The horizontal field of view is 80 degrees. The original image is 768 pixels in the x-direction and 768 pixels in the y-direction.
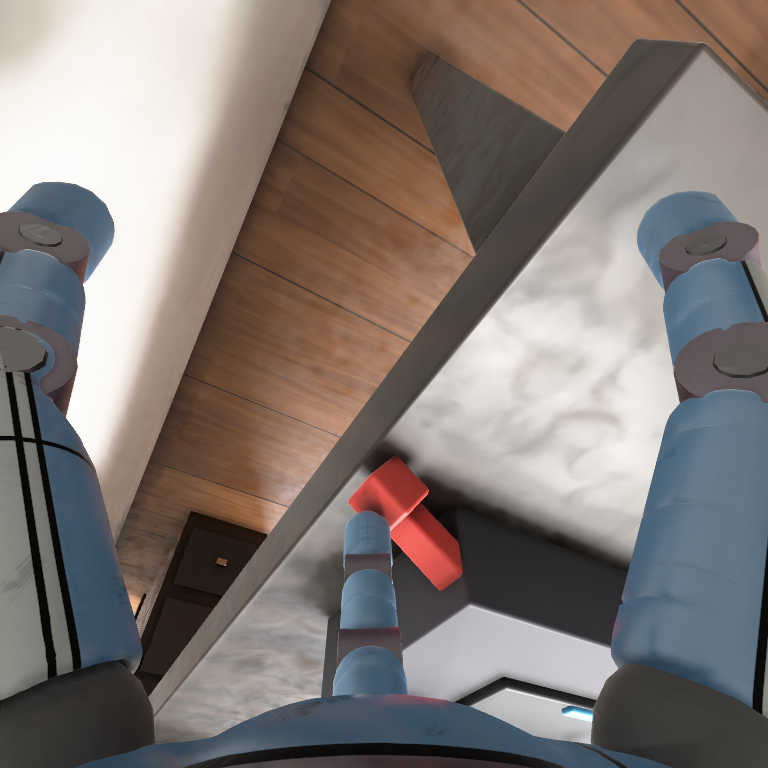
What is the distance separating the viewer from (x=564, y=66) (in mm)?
744

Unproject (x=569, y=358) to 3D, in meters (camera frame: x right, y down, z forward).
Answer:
(0.070, -0.010, 0.173)

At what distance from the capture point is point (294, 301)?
1.005 meters

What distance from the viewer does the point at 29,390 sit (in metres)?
0.063

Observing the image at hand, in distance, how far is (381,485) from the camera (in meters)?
0.186

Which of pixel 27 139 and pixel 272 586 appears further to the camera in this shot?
pixel 272 586

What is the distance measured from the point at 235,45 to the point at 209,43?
0.207 ft

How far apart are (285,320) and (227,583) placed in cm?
83.1

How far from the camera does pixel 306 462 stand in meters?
1.325

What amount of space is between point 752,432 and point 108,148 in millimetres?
240

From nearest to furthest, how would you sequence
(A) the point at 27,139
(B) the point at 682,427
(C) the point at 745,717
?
(C) the point at 745,717, (B) the point at 682,427, (A) the point at 27,139

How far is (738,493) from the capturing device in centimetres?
5.4

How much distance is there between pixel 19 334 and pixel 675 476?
0.310ft

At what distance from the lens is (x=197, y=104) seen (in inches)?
11.34

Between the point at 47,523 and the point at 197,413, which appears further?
the point at 197,413

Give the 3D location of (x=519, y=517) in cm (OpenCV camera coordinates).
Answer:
(6.9, 6.8, 23.4)

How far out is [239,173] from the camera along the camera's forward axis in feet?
1.895

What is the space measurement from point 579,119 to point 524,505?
0.166m

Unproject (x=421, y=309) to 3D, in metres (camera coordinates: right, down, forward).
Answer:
(0.083, -0.165, 1.018)

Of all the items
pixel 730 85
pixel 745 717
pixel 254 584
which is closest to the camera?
pixel 745 717

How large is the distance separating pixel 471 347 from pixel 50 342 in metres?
0.130

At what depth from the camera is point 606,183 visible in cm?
13.4
